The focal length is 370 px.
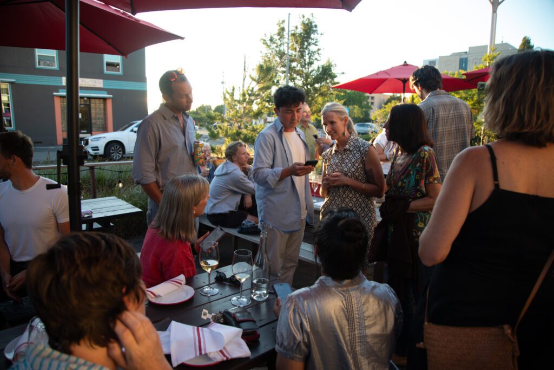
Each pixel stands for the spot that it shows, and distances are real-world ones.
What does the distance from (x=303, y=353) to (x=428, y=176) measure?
146cm

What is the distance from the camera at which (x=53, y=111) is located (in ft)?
73.1

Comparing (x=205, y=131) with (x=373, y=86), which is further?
(x=205, y=131)

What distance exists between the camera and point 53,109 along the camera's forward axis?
2223 cm

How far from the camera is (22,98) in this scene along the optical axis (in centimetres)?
2133

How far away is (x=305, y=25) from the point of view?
24.4 metres

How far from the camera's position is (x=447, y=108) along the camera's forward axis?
130 inches

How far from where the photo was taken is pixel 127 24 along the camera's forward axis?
3172mm

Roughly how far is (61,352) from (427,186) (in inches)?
84.2

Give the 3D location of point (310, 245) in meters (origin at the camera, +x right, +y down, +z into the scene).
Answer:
(0.39, 0.70, 4.21)

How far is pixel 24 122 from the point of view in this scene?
21.5m

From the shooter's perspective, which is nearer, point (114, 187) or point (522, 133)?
point (522, 133)

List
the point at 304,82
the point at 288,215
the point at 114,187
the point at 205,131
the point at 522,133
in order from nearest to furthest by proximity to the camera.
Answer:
the point at 522,133 < the point at 288,215 < the point at 114,187 < the point at 304,82 < the point at 205,131

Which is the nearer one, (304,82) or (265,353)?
(265,353)

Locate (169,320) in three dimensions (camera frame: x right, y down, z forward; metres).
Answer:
(-0.50, 0.63, 1.71)

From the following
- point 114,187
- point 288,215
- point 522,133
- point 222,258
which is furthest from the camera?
point 114,187

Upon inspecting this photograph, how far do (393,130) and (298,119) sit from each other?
91 centimetres

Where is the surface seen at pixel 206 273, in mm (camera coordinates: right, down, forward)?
(-437, 546, 2264)

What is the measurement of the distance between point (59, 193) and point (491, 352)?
8.65 feet

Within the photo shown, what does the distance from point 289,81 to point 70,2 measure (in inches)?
908

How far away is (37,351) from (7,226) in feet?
6.24

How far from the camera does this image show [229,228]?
15.1 feet

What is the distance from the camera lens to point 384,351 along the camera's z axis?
5.10ft
